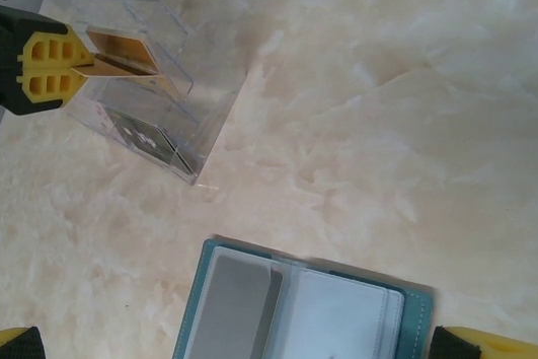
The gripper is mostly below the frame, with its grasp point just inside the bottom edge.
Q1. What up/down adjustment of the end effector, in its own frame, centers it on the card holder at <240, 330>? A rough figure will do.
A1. 5 in down

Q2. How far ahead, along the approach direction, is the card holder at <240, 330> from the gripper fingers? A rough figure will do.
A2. 5 in

